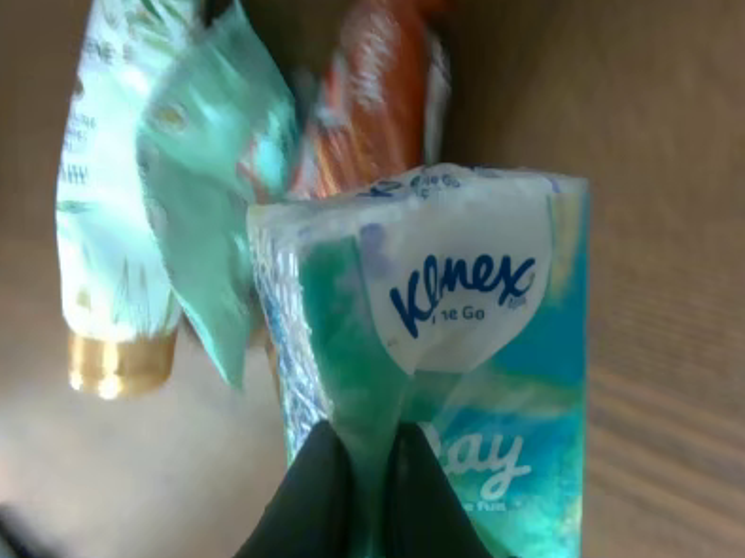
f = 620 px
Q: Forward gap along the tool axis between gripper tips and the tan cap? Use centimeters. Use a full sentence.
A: For the fingertips to be even with the tan cap, the arm must advance 14.6cm.
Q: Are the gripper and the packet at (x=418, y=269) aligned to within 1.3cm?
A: No
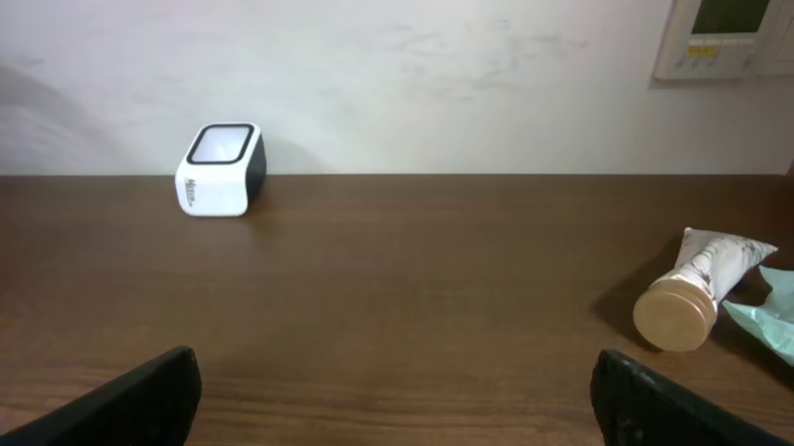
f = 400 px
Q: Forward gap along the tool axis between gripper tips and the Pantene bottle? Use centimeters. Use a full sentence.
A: For the fingertips to be even with the Pantene bottle, the arm must advance 16.6cm.
